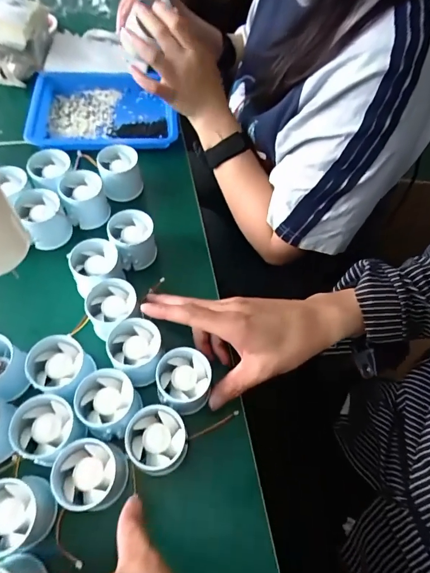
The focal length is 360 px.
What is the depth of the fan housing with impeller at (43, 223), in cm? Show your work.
Edges: (28, 189), (58, 248)
Physical size ≈ 8.2 cm
Size in the image = √((58 − 28)² + (248 − 189)²) = 66 px
Depth = focal length × physical size ÷ size in the image = 360 × 8.2 ÷ 66 = 44.7 cm
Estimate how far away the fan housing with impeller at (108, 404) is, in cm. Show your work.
Edges: (80, 383), (123, 437)
Physical size ≈ 6.6 cm
Size in the image = √((123 − 80)² + (437 − 383)²) = 69 px
Depth = focal length × physical size ÷ size in the image = 360 × 6.6 ÷ 69 = 34.4 cm
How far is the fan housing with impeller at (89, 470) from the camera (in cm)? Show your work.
Edges: (50, 475), (129, 474)
Physical size ≈ 6.9 cm
Size in the image = √((129 − 50)² + (475 − 474)²) = 79 px
Depth = focal length × physical size ÷ size in the image = 360 × 6.9 ÷ 79 = 31.4 cm
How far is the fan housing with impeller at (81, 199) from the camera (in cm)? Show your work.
Edges: (73, 170), (93, 229)
Physical size ≈ 8.0 cm
Size in the image = √((93 − 73)² + (229 − 170)²) = 62 px
Depth = focal length × physical size ÷ size in the image = 360 × 8.0 ÷ 62 = 46.5 cm
